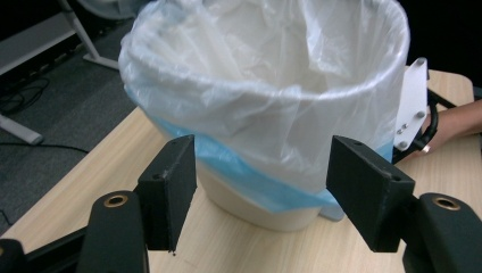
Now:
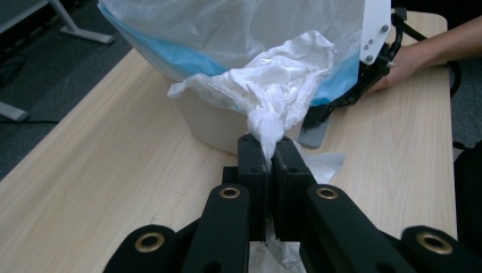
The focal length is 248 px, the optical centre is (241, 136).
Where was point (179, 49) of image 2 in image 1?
[204, 141]
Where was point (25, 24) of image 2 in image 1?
[52, 51]
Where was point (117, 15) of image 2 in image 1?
[144, 103]
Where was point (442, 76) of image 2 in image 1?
[473, 145]
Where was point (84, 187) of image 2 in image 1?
hidden
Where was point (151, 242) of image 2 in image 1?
on the gripper
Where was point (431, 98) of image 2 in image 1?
[462, 169]
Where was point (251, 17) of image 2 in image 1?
[289, 127]
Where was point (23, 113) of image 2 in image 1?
[38, 136]
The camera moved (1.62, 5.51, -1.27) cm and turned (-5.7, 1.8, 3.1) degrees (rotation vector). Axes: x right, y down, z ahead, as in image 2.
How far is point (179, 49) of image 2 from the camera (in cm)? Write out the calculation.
In image 1: (204, 141)
Lens distortion: small
Without the rotation = (204, 141) rotated by (5.7, -1.8, -3.1) degrees = (196, 118)
Disparity in y = 118 - 49 = 69 px
Pixels from centre = 118 - 136 = -18 px
Depth = (focal length × move down - pixels from centre × move ahead) / disparity = (248 × 5.51 - (-18) × (-1.27)) / 69 = (1366.48 - 22.86) / 69 = 1343.62 / 69 = 19.5 cm
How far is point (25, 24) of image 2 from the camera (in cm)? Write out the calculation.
In image 1: (52, 51)
Lens distortion: small
Without the rotation = (52, 51) rotated by (5.7, -1.8, -3.1) degrees = (26, 31)
Disparity in y = 31 - 24 = 7 px, too small to triangulate
Depth ≈ 181.7 cm
